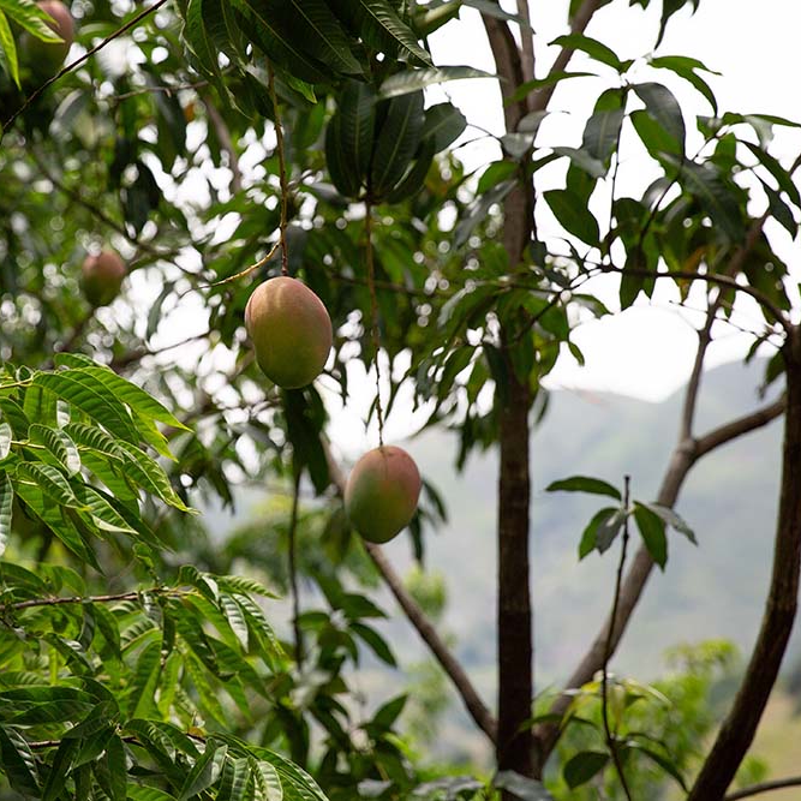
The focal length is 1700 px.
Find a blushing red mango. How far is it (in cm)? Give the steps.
Location: (288, 332)
Edges: (275, 279), (302, 386)
Span in the image = sqrt((302 - 275)^2 + (386 - 279)^2) = 110 px
Real span: about 10.3 cm
Distance from the camera = focal length * real span / span in the image = 1700 * 10.3 / 110 = 159.2 cm
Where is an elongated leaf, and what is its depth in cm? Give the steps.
Location: (351, 137)
Edges: (345, 195), (357, 81)
Span in the image = sqrt((357 - 345)^2 + (195 - 81)^2) = 115 px
Real span: about 11.8 cm
Distance from the camera = focal length * real span / span in the image = 1700 * 11.8 / 115 = 174.4 cm
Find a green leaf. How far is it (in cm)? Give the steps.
Location: (426, 79)
Edges: (377, 91), (497, 76)
Span in the image = sqrt((497 - 377)^2 + (91 - 76)^2) = 121 px
Real span: about 11.8 cm
Distance from the camera = focal length * real span / span in the image = 1700 * 11.8 / 121 = 165.8 cm
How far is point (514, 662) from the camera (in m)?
2.147
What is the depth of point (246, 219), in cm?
214.7
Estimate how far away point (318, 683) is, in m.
2.354
